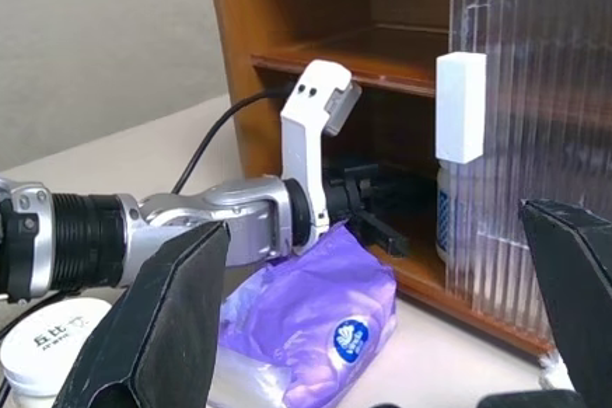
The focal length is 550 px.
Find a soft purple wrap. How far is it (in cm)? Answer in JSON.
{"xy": [314, 314], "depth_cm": 30.9}
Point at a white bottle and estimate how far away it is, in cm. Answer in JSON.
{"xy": [42, 345], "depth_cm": 25.4}
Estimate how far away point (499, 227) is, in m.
0.339
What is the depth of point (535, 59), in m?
0.274
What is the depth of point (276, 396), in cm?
28.9
